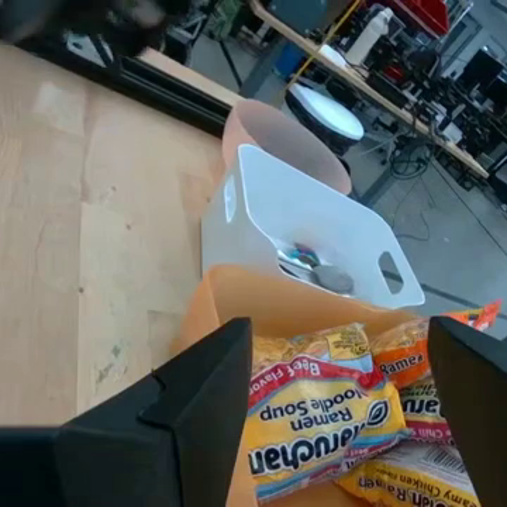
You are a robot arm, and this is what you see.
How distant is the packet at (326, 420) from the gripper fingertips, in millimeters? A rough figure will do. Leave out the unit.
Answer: 175
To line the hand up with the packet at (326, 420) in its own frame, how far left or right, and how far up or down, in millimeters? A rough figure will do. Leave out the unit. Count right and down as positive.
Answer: (7, 128)
